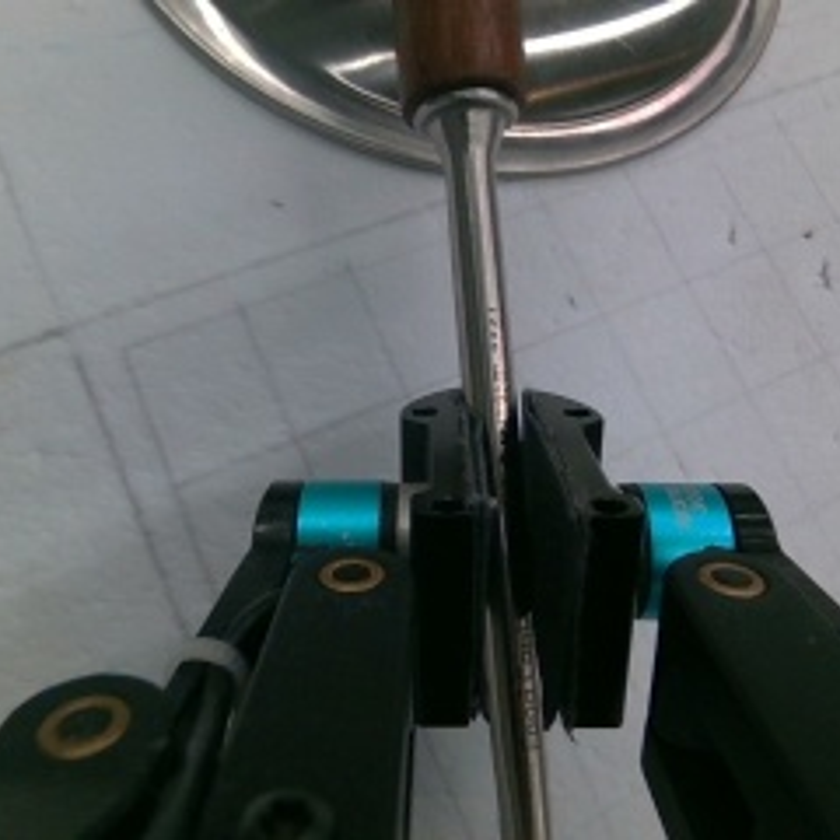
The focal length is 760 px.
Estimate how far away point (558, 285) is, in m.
0.14
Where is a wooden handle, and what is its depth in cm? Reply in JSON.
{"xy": [460, 40], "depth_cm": 9.1}
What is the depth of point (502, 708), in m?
0.09
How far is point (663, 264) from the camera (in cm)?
14.4
